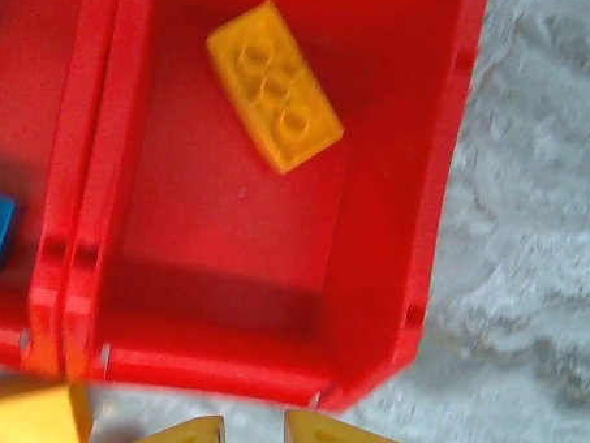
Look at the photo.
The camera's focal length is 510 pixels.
**Question:** Checking: how far is pixel [242, 176] from my camera right now? Use m.
**Answer:** ~0.238 m

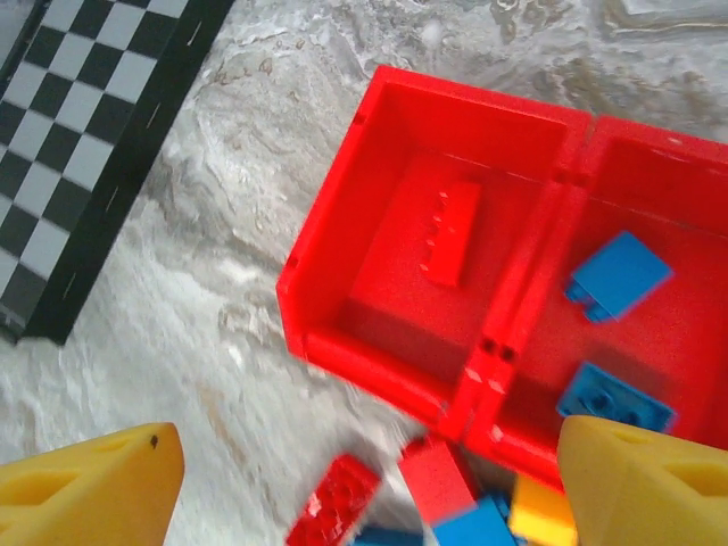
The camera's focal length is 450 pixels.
**Question:** Checking: how far is pixel [191, 187] from my camera right now? Use m.
**Answer:** ~0.378 m

